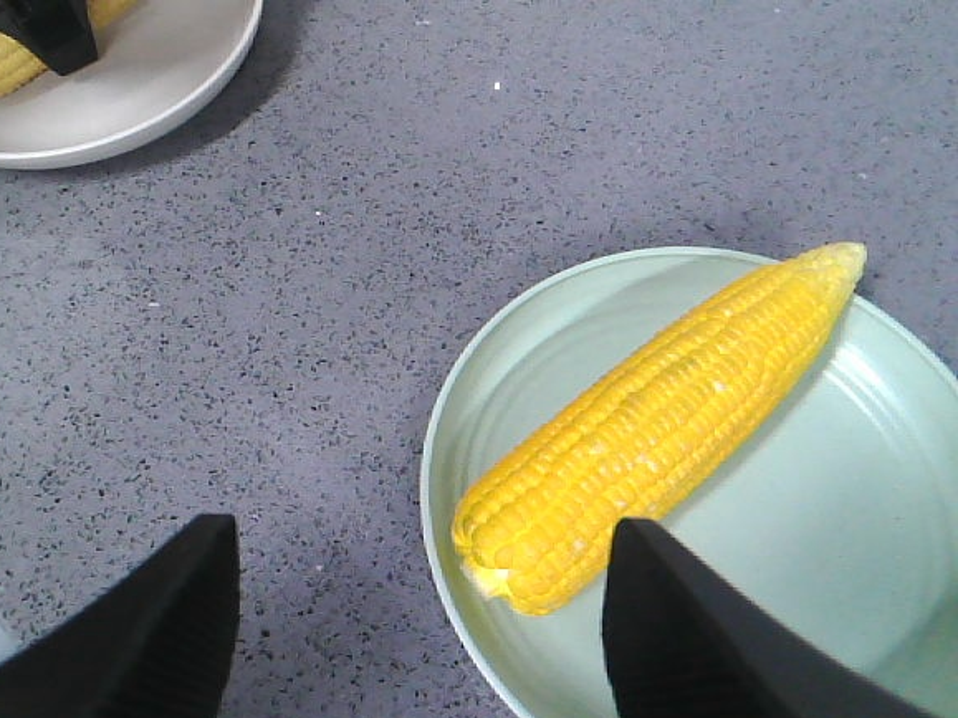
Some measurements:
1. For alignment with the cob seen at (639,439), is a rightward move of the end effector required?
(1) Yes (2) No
1
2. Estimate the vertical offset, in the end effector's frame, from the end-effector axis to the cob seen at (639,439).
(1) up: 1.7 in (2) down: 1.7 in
2
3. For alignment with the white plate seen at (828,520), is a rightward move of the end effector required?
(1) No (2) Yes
2
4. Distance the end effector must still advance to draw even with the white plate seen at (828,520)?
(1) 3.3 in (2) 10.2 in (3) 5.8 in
3
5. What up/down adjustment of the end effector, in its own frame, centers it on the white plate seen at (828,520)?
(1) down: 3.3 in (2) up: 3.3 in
1
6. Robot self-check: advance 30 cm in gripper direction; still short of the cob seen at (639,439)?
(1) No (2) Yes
1
